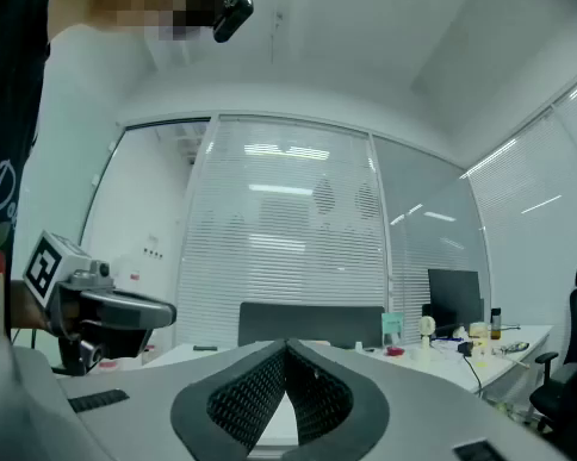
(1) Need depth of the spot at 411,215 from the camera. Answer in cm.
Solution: I'd say 122.6 centimeters.
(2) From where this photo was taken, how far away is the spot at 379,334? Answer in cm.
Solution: Maybe 85.3 centimeters.
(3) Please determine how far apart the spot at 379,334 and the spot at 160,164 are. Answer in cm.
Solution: Close to 253.5 centimeters.
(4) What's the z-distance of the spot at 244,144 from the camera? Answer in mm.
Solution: Somewhere near 1284 millimeters.
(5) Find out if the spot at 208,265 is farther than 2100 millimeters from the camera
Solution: no
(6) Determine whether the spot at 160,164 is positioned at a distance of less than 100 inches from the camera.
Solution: yes
